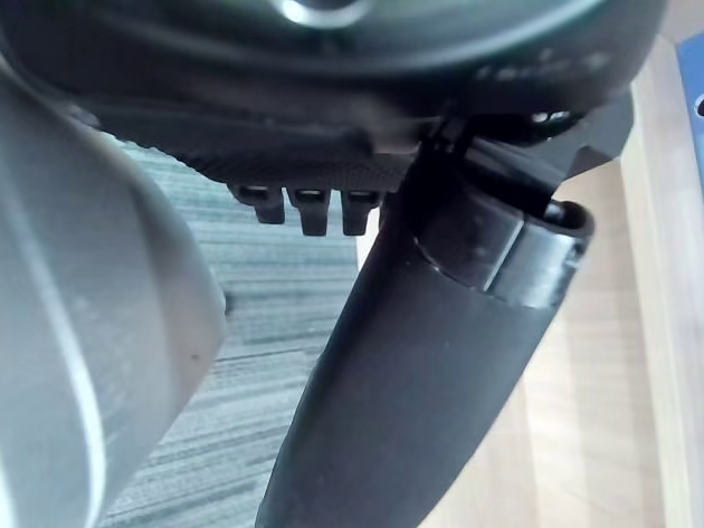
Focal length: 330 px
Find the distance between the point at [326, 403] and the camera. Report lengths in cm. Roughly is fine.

Maybe 6 centimetres.

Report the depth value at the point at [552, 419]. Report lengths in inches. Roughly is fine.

Looks like 25 inches.

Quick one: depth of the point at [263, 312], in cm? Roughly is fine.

It's roughly 55 centimetres from the lens.

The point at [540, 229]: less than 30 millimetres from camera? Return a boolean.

false

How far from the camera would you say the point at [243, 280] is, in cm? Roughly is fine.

It's about 55 centimetres away.

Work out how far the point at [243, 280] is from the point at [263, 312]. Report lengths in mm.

Approximately 61 millimetres.

